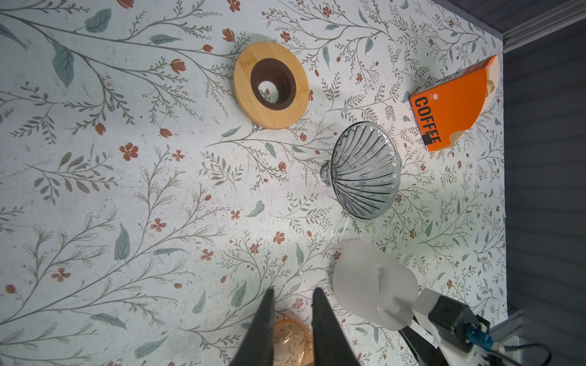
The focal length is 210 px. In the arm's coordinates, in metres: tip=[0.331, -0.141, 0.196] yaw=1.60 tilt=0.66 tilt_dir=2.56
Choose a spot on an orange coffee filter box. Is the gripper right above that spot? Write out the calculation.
Orange coffee filter box: pixel (448, 104)
Going straight down, the gripper lands at: (232, 234)
Gap right in the picture ≈ 0.348 m
Gap up in the picture ≈ 0.189 m
Picture right, in the arm's axes = (cos(yaw), sin(yaw)) = (cos(1.60), sin(1.60)) = (-0.029, 1.000)
Picture up, in the arm's axes = (-sin(yaw), cos(yaw)) = (-1.000, -0.029)
Move = gap right × picture right + gap up × picture up = 0.348 × (-0.029, 1.000) + 0.189 × (-1.000, -0.029) = (-0.199, 0.343) m
Goal = tip + move = (0.331, -0.141) + (-0.199, 0.343) = (0.132, 0.202) m
Distance to move = √((-0.199)² + 0.343²) = 0.397 m
Lined up (within 0.02 m)? 0.397 ≥ 0.02, so no
